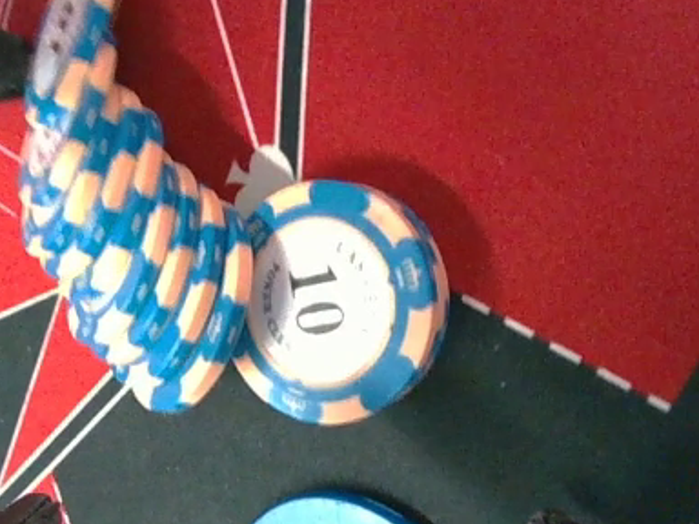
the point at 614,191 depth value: 107 millimeters
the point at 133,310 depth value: 117 millimeters
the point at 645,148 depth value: 105 millimeters
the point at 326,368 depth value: 116 millimeters
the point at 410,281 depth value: 110 millimeters
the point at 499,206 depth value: 114 millimeters
